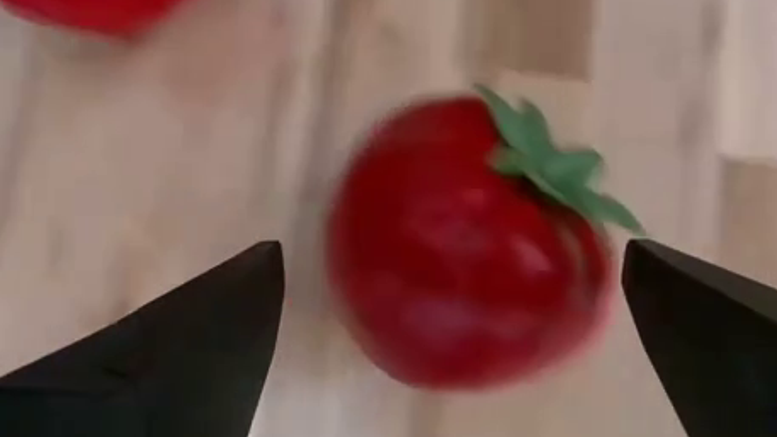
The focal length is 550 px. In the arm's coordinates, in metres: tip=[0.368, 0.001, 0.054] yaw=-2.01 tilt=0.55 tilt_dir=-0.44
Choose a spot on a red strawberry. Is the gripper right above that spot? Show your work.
Red strawberry: at (466, 266)
Going straight down, the gripper lands at: (465, 264)
Gap right in the image ≈ 0.000 m
Gap up in the image ≈ 0.000 m
Image right, in the arm's axes = (cos(yaw), sin(yaw)) = (cos(-2.01), sin(-2.01)) = (-0.425, -0.905)
Image up, in the arm's axes = (-sin(yaw), cos(yaw)) = (0.905, -0.425)
Move = gap right * image right + gap up * image up = 0.000 * (-0.425, -0.905) + 0.000 * (0.905, -0.425) = (0.000, 0.000) m
Goal = tip + move = (0.368, 0.001) + (0.000, 0.000) = (0.368, 0.001) m
Distance to move = sqrt(0.000^2 + 0.000^2) = 0.000 m
Lined up (within 0.02 m)? 0.000 < 0.02, so yes
